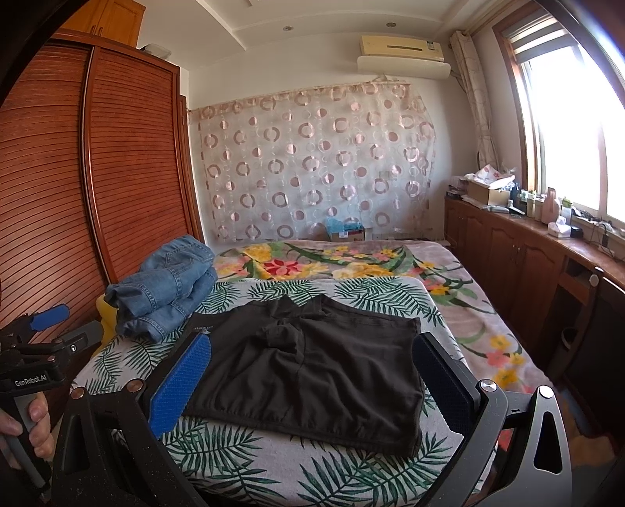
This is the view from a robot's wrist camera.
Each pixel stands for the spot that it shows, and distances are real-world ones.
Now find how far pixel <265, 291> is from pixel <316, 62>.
205.9 cm

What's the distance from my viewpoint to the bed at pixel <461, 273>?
95.5 cm

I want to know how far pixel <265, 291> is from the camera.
51.6 cm

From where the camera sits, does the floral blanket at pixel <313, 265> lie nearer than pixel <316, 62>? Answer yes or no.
yes

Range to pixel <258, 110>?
173.9 cm

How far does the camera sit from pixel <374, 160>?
180.5 cm

